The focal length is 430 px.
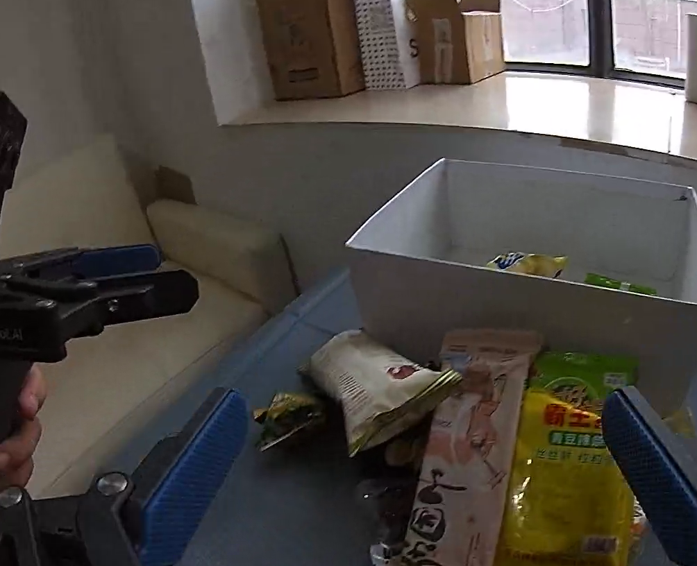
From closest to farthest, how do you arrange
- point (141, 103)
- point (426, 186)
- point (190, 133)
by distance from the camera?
point (426, 186)
point (190, 133)
point (141, 103)

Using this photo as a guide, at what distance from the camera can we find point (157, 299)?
0.163m

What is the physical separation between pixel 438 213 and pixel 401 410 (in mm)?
300

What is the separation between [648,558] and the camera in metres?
0.180

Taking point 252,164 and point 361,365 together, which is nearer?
point 361,365

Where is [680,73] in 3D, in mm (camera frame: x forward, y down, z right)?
(670, -489, 744)

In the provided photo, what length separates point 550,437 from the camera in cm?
22.1

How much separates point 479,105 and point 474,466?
0.587 meters

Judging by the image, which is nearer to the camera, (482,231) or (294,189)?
(482,231)

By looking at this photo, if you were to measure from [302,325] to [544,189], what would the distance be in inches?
11.93

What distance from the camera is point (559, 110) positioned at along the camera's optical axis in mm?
559

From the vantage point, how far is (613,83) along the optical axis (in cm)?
71.8

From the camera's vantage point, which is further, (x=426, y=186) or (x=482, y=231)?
(x=482, y=231)

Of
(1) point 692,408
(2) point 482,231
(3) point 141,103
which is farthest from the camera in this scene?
(3) point 141,103

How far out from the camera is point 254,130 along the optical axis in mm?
848

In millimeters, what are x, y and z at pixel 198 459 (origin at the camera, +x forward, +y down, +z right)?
(88, 40, -36)

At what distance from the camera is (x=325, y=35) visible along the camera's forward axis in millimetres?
816

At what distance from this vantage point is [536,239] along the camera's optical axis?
452 mm

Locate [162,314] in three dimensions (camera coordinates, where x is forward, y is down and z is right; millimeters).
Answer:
(167, 13, -78)

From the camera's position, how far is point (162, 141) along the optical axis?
3.871 ft

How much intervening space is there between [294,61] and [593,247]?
80.9 centimetres

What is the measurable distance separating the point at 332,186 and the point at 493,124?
1.111ft

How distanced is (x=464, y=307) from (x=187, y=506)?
0.259 m
